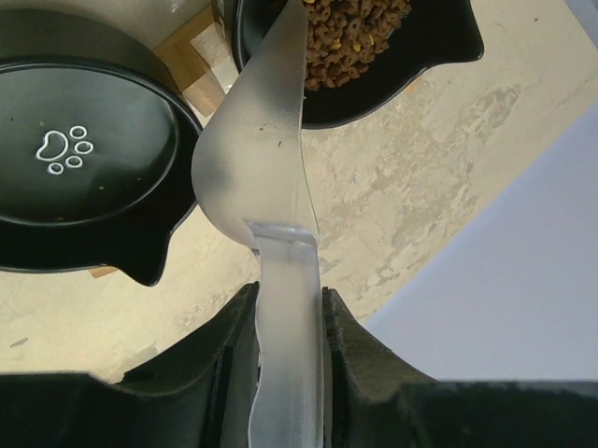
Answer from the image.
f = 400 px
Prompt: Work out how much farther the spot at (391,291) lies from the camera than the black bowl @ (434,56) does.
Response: My estimate is 0.481 m.

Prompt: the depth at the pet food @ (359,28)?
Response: Roughly 0.209 m.

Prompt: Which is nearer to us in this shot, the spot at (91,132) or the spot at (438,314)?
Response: The spot at (91,132) sits closer.

